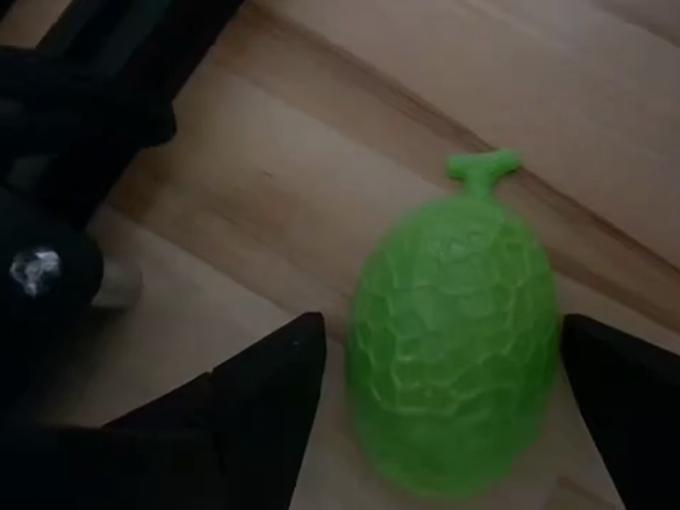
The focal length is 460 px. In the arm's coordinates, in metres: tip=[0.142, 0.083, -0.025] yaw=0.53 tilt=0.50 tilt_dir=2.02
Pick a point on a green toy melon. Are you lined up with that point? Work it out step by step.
Green toy melon: at (452, 342)
Going straight down, the gripper lands at: (443, 339)
Gap right in the image ≈ -0.001 m
Gap up in the image ≈ 0.000 m
Image right, in the arm's axes = (cos(yaw), sin(yaw)) = (cos(0.53), sin(0.53)) = (0.863, 0.506)
Image up, in the arm's axes = (-sin(yaw), cos(yaw)) = (-0.506, 0.863)
Move = gap right · image right + gap up · image up = -0.001 · (0.863, 0.506) + 0.000 · (-0.506, 0.863) = (-0.001, -0.001) m
Target = tip + move = (0.142, 0.083) + (-0.001, -0.001) = (0.141, 0.082) m
Length of the move = √((-0.001)² + (-0.001)²) = 0.001 m
Lined up (within 0.02 m)? 0.001 < 0.02, so yes
